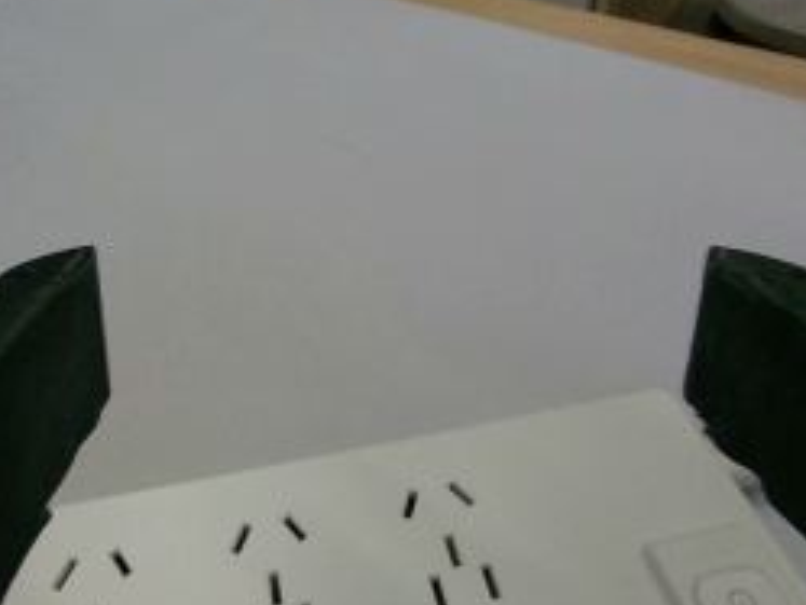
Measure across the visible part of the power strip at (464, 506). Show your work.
Real size ≈ 17.5 cm
Edges: (66, 506), (749, 506)
Size in the image = 749 - 66 = 683 px
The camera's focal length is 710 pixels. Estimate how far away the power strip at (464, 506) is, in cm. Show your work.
Depth = focal length × real size / size in the image = 710 × 17.5 / 683 = 18.2 cm
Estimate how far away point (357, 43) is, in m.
0.45
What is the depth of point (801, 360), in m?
0.08
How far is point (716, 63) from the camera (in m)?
0.44
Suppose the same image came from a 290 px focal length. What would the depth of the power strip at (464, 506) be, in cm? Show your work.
Depth = focal length × real size / size in the image = 290 × 17.5 / 683 = 7.4 cm
